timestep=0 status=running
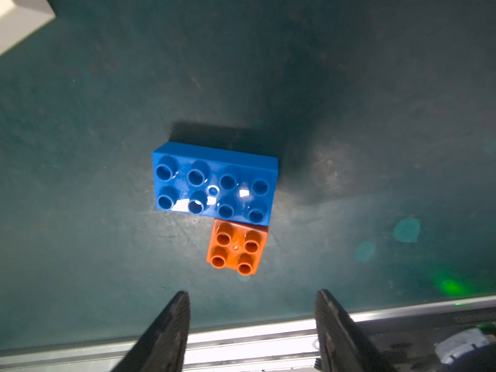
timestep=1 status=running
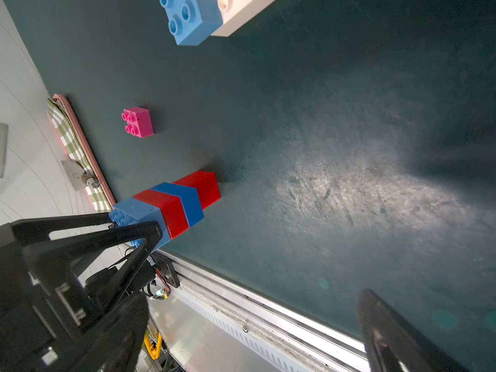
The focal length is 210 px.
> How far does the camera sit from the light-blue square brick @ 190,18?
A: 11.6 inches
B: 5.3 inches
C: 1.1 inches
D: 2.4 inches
B
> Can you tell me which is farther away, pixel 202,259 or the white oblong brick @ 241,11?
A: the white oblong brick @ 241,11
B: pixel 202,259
B
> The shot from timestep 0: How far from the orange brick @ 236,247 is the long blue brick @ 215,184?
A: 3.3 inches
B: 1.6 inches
B
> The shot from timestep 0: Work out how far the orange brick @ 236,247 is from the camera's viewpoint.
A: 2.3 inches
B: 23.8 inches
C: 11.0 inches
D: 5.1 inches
D
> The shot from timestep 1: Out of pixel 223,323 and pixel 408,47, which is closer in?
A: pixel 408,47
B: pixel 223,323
A
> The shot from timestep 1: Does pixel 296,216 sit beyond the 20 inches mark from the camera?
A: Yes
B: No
B
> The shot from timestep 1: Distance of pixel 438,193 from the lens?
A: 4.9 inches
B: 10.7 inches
A
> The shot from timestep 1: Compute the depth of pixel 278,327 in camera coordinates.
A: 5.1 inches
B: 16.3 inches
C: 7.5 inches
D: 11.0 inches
D
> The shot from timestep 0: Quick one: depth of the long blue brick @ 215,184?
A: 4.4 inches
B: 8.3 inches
A
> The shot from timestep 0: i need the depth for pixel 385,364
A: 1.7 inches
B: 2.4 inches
B
